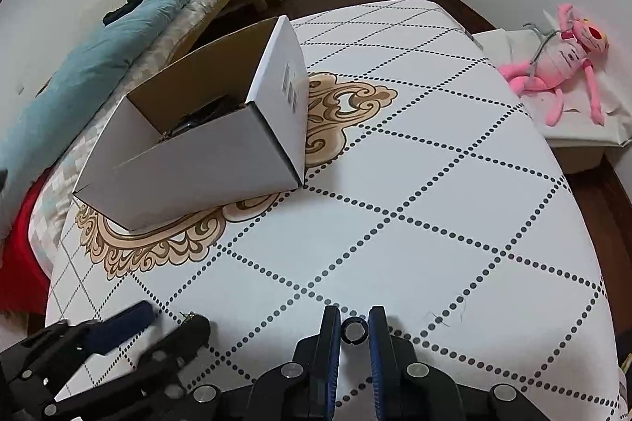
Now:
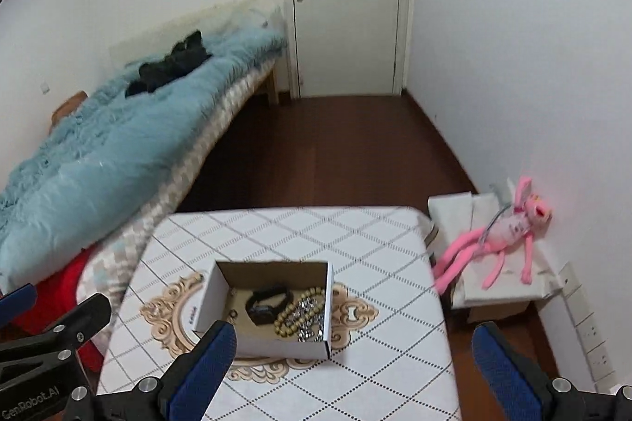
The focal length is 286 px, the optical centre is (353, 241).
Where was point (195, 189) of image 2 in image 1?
hidden
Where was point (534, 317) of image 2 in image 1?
[611, 175]
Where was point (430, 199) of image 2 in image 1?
hidden
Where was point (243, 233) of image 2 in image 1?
hidden
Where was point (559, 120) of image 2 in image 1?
out of view
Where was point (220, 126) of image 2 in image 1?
[191, 24]
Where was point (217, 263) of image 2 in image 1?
[129, 98]
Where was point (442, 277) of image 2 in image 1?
hidden
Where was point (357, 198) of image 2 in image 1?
hidden
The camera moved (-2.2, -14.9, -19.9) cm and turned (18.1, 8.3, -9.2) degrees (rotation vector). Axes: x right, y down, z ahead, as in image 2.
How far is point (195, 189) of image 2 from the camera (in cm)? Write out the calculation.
In image 1: hidden, so can't triangulate
Estimated depth: about 132.3 cm
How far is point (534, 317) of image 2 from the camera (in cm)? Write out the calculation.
In image 1: (611, 175)
Lens distortion: too large to triangulate
Estimated depth: about 80.0 cm
